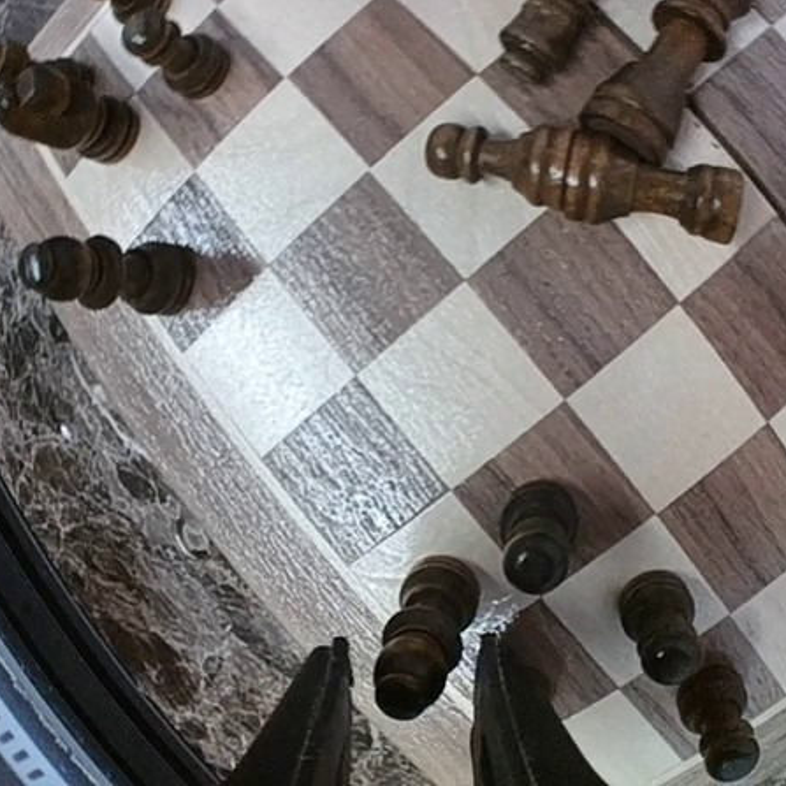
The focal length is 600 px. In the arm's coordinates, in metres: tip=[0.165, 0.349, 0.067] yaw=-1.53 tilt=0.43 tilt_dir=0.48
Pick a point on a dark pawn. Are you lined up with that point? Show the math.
Dark pawn: pixel (421, 653)
Going straight down, the gripper lands at: (413, 671)
Offset right in the image ≈ 0.002 m
Offset up in the image ≈ 0.006 m
Image right, in the arm's axes = (cos(yaw), sin(yaw)) = (cos(-1.53), sin(-1.53)) = (0.041, -0.999)
Image up, in the arm's axes = (-sin(yaw), cos(yaw)) = (0.999, 0.041)
Move = offset right * image right + offset up * image up = 0.002 * (0.041, -0.999) + 0.006 * (0.999, 0.041) = (0.006, -0.002) m
Target = tip + move = (0.165, 0.349) + (0.006, -0.002) = (0.171, 0.347) m
Distance to move = sqrt(0.006^2 + (-0.002)^2) = 0.006 m
Lined up (within 0.02 m)? 0.006 < 0.02, so yes
